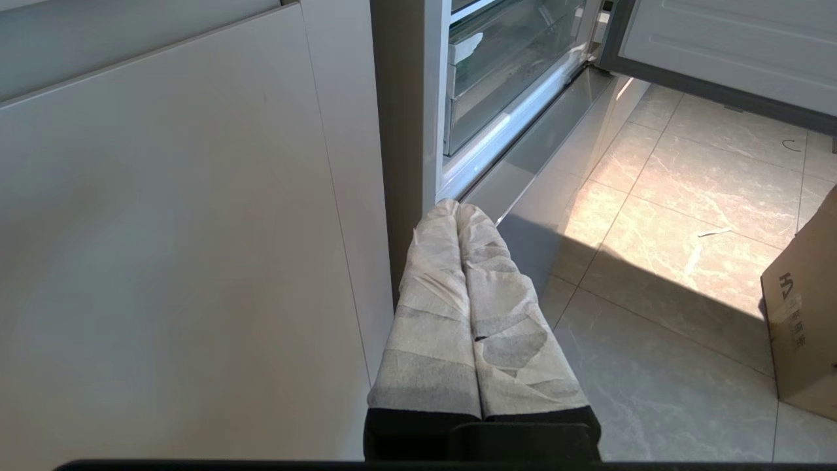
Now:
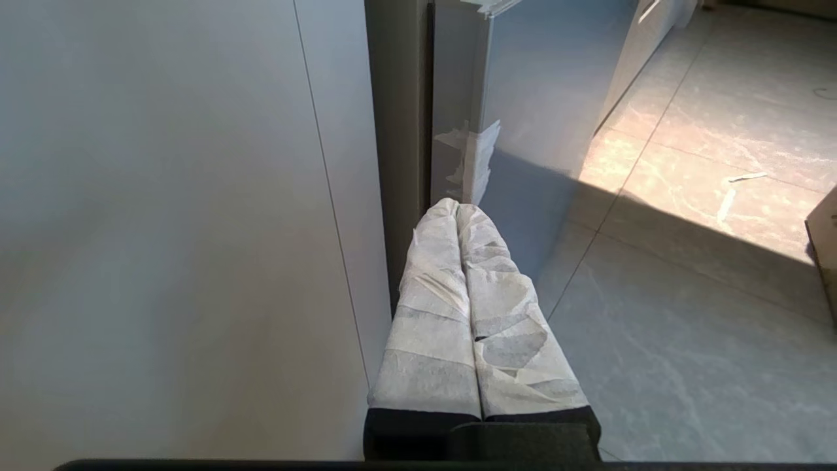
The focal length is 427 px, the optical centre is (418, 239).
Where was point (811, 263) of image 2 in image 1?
[761, 318]
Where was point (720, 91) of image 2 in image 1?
[697, 143]
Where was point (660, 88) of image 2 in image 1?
[642, 138]
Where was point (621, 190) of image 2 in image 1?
[601, 244]
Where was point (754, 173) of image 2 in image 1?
[721, 227]
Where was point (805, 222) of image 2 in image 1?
[761, 278]
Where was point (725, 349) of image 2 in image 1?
[680, 398]
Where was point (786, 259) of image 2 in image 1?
[740, 314]
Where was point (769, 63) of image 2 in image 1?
[745, 113]
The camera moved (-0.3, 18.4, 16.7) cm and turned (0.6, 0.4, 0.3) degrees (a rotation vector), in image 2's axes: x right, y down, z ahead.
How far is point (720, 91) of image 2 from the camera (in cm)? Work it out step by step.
In image 1: (697, 143)
Lens distortion: small
Corrected for the turn = (697, 143) rotated by (-0.6, -0.4, -0.3) degrees = (692, 147)
Disparity in y = 147 - 91 = 56 px
Pixels from centre = 147 - 239 = -92 px
Depth = (focal length * move down - pixels from centre * move ahead) / disparity = (427 * 18.4 - (-92) * 16.7) / 56 = (7856.8 - (-1536.4)) / 56 = 9393.2 / 56 = 167.7 cm
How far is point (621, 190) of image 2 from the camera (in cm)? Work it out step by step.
In image 1: (601, 244)
Lens distortion: small
Corrected for the turn = (601, 244) rotated by (-0.6, -0.4, -0.3) degrees = (598, 248)
Disparity in y = 248 - 190 = 58 px
Pixels from centre = 248 - 239 = 9 px
Depth = (focal length * move down - pixels from centre * move ahead) / disparity = (427 * 18.4 - 9 * 16.7) / 58 = (7856.8 - 150.3) / 58 = 7706.5 / 58 = 132.9 cm
